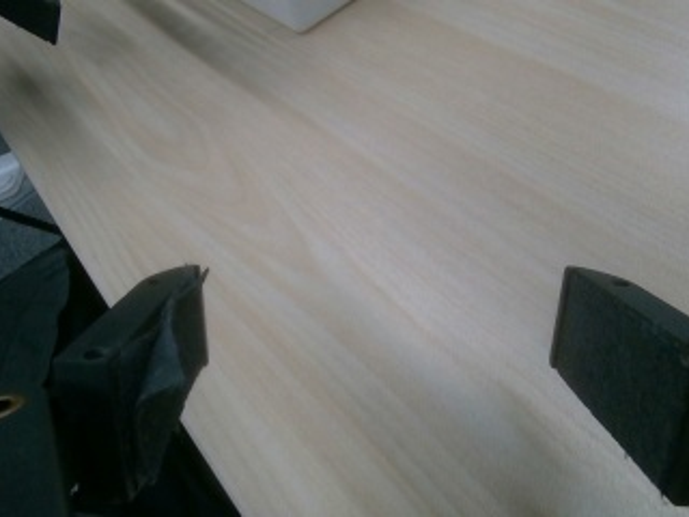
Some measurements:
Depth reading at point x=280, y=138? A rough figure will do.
~20 cm.
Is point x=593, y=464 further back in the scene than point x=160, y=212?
No.
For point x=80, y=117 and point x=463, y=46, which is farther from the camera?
Point x=80, y=117.
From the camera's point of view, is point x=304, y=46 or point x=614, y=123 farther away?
Point x=304, y=46.
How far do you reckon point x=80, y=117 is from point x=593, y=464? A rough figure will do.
~26 cm.
